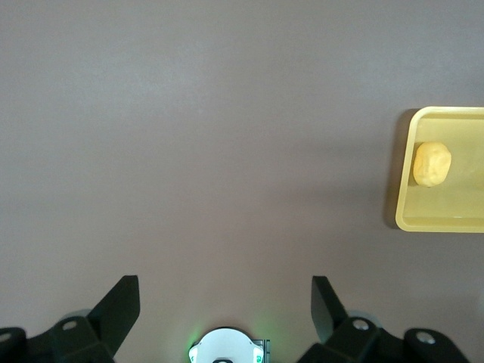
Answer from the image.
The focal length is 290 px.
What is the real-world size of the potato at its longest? ~8.8 cm
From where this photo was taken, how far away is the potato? ~56.4 cm
